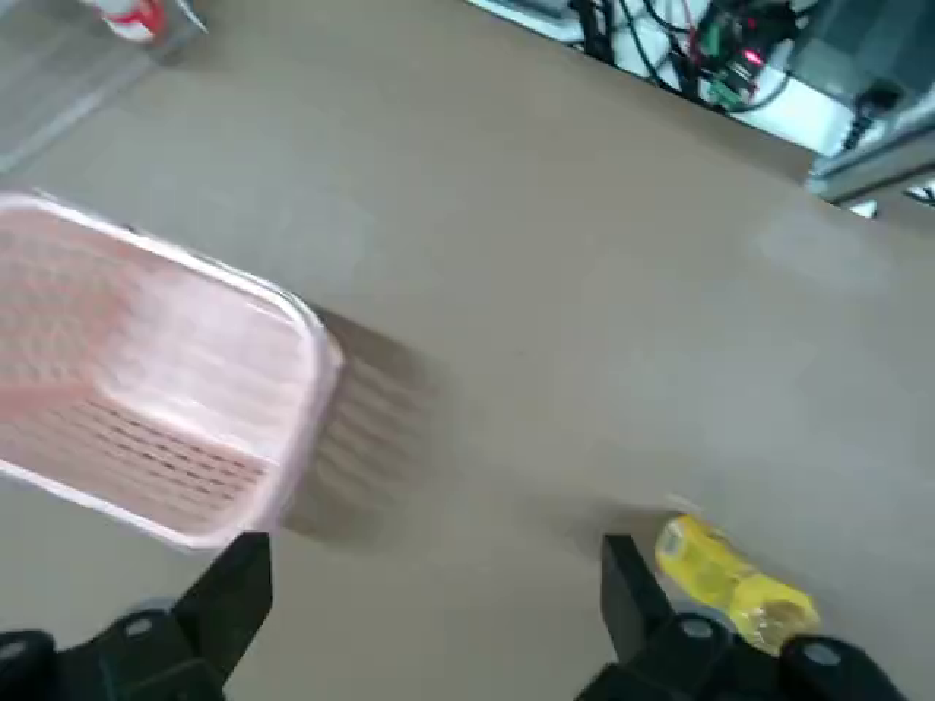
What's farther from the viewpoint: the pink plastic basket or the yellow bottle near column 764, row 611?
The pink plastic basket
